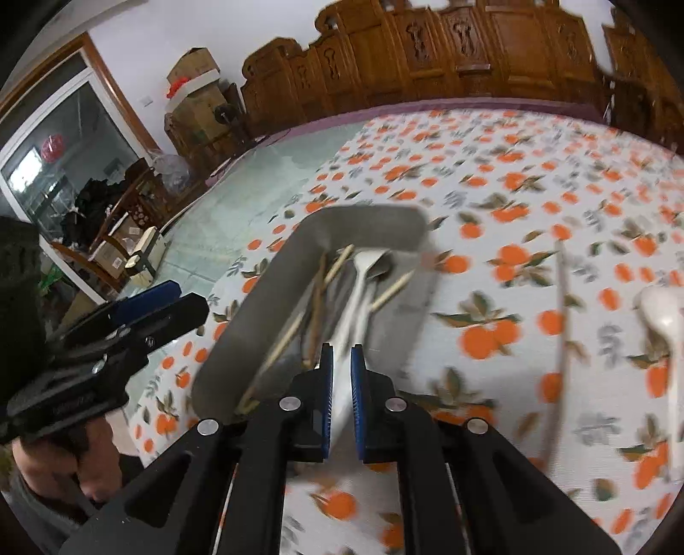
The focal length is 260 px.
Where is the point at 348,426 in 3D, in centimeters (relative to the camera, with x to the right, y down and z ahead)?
(0.5, 9.3, 16.0)

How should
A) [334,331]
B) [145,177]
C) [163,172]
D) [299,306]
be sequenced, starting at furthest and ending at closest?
[163,172] → [145,177] → [299,306] → [334,331]

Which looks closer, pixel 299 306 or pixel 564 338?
pixel 564 338

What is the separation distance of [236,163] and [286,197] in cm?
56.3

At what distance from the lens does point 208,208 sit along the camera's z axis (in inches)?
24.47

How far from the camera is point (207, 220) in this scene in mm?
558

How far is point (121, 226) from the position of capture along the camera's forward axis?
1.100m

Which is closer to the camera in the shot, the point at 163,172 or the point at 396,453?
the point at 396,453

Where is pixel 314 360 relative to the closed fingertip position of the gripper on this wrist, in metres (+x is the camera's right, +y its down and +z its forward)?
(-0.021, 0.019, 0.069)

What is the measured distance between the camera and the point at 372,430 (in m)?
0.071

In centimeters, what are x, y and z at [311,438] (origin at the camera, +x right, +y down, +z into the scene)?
(-0.8, 4.4, 6.8)

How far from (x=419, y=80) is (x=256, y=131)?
4.087 feet

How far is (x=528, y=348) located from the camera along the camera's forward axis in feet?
0.469

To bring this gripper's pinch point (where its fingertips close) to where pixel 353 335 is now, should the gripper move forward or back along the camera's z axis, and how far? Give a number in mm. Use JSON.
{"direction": "forward", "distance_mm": 64}

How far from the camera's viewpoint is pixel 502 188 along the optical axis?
0.807 feet

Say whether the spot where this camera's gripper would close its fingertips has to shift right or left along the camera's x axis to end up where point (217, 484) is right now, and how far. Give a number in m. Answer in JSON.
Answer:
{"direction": "left", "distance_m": 0.035}

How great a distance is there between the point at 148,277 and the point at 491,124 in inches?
30.20

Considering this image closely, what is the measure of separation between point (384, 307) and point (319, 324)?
0.181 ft

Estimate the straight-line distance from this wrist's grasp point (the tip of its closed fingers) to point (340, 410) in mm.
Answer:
62

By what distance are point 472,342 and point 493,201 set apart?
16.8 cm

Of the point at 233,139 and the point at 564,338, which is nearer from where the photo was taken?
the point at 564,338

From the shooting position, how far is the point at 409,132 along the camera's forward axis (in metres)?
0.433

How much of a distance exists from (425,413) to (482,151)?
378mm

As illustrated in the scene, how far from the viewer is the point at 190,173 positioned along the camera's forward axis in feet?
4.867

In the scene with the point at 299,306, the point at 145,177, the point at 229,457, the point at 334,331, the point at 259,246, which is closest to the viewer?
the point at 229,457

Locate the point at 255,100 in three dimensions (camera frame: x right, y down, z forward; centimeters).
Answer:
(-59.9, -131.4, 143.3)

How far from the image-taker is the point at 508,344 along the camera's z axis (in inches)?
5.97
